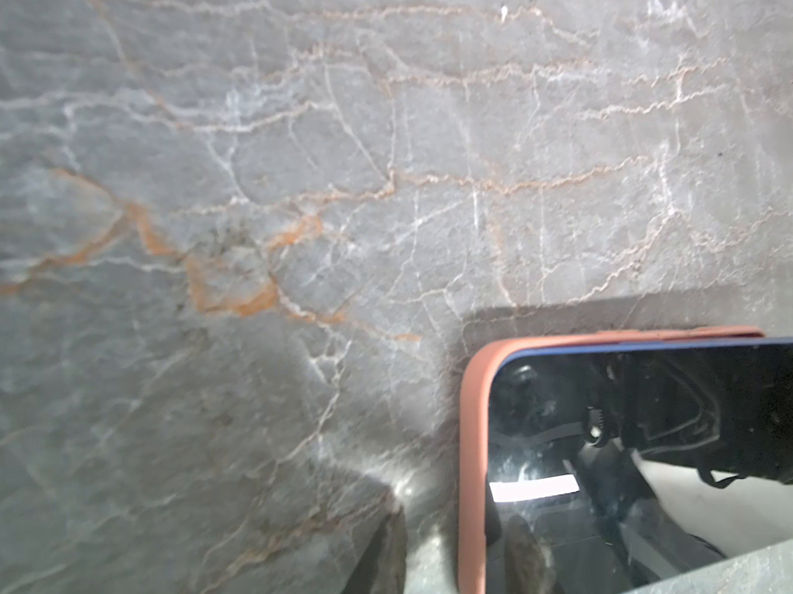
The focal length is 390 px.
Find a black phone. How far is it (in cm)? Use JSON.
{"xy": [654, 457], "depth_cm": 12.2}
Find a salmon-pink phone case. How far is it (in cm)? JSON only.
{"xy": [484, 365], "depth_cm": 9.9}
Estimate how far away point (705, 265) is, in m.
0.168
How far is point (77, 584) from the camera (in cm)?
6.9
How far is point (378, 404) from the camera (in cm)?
9.7
